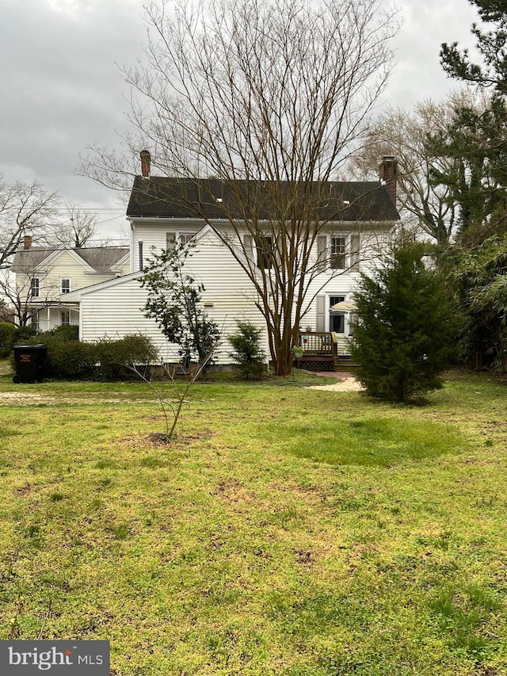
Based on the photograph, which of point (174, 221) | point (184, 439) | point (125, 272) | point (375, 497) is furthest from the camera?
point (125, 272)

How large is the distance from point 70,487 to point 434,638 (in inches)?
133

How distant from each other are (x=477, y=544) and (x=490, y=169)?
13.6m

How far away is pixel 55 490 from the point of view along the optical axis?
14.8 feet

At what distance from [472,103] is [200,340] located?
21479 mm

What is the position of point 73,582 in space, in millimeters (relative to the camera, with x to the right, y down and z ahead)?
(-1092, 1483, 2967)

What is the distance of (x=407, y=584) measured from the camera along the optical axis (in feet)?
9.62

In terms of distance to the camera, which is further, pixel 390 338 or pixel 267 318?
pixel 267 318

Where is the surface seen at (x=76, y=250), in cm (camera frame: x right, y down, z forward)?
(-1456, -723, 4028)

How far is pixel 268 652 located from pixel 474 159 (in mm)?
20154

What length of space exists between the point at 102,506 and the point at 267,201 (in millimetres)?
13044

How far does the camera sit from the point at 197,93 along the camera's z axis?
48.5ft

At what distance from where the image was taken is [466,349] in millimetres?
16344

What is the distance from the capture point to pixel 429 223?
29125mm

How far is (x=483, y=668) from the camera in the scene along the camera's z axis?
2.23 meters

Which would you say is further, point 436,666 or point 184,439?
point 184,439

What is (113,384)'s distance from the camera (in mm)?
13875

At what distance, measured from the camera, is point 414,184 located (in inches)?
1128

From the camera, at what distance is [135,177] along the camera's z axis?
1603 centimetres

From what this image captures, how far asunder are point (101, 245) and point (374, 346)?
134ft

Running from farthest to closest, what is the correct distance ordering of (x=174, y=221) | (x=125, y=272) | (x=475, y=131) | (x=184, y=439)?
(x=125, y=272), (x=174, y=221), (x=475, y=131), (x=184, y=439)

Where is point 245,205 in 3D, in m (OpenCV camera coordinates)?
(-0.25, -4.40, 16.28)

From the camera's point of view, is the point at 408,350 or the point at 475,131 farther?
the point at 475,131
